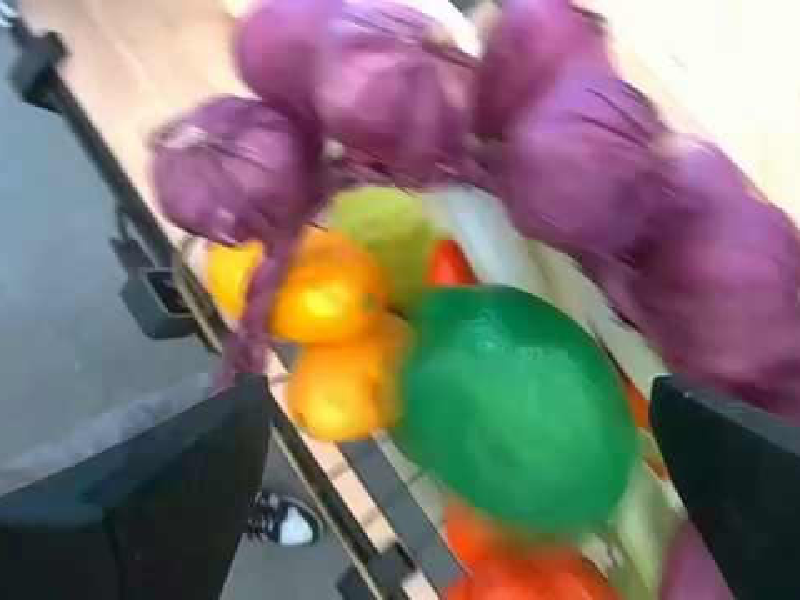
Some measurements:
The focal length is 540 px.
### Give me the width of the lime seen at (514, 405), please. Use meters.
Approximately 0.077m.

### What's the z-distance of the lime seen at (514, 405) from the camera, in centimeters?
Approximately 16.0cm.

